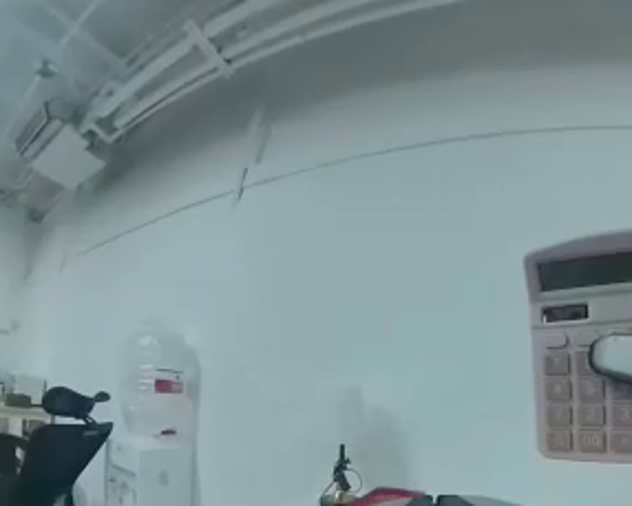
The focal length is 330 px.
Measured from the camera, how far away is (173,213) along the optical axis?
231.6cm

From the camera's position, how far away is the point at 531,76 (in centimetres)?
133.8

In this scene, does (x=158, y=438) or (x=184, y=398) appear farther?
(x=184, y=398)

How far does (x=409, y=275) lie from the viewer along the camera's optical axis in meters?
1.193

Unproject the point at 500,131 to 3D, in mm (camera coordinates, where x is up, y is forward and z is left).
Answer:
(554, 1277, -734)

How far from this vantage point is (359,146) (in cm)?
164.1

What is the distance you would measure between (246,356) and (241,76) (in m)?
2.152

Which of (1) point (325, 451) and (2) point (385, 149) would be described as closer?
(1) point (325, 451)

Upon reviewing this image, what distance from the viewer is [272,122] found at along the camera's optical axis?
2120mm

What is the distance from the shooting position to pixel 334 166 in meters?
1.668

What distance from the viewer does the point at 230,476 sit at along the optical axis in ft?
4.077

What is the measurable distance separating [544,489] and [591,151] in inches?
49.42

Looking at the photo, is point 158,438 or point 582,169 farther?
point 158,438

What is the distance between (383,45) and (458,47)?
0.481 metres

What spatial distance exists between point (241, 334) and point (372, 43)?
6.109 ft

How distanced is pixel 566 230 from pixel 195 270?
1793 mm

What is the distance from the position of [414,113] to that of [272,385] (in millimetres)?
1385

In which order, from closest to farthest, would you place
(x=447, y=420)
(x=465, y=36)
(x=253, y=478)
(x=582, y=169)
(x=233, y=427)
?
(x=447, y=420) < (x=582, y=169) < (x=253, y=478) < (x=233, y=427) < (x=465, y=36)

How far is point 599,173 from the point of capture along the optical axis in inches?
38.05

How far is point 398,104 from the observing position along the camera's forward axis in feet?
5.406

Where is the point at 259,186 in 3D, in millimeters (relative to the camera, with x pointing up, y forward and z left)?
(357, 1907, 305)

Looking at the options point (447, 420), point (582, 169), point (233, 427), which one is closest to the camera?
point (447, 420)

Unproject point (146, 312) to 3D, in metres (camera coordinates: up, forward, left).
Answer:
(-0.317, 2.036, 1.033)
